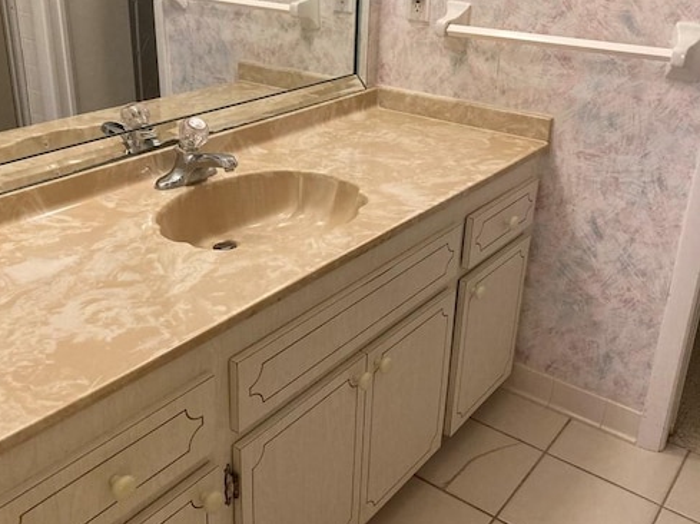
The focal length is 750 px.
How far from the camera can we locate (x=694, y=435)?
2.14 meters

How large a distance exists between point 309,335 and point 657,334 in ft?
3.67

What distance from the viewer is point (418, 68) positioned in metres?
2.08

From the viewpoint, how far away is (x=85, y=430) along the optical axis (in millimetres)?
916

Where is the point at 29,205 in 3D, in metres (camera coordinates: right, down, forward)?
(-0.59, -0.10, 1.37)

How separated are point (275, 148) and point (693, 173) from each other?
100cm

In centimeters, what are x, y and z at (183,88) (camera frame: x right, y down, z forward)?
(-38, -40, 171)

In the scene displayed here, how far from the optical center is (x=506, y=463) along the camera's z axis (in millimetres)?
2038

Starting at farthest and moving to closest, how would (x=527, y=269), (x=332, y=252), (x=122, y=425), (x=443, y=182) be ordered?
(x=527, y=269), (x=443, y=182), (x=332, y=252), (x=122, y=425)

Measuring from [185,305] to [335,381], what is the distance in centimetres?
39

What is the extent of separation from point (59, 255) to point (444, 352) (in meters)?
0.92

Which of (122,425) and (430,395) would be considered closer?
(122,425)

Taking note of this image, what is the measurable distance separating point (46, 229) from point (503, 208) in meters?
1.04

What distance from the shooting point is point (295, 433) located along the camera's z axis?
1.31 m

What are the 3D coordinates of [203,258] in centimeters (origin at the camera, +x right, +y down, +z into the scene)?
(-24, -1, 123)

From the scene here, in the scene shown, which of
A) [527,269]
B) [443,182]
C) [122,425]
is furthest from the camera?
[527,269]

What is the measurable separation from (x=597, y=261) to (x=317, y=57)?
932 mm

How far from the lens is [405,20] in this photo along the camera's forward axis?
2053 mm

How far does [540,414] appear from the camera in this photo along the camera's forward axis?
2220 mm

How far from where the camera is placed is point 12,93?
4.45ft

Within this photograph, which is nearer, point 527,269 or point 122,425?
point 122,425

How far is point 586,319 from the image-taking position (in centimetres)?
208
